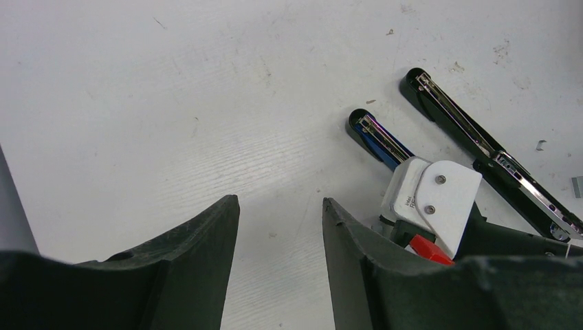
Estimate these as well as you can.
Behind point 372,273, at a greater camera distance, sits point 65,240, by 24.5 cm.
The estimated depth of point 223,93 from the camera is 33.5 cm.
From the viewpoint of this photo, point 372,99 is 35.6 cm away.
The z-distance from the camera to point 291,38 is 34.9 cm.
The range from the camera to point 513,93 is 37.9 cm.
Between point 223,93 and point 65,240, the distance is 22.7 cm.
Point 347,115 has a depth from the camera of 35.1 cm.
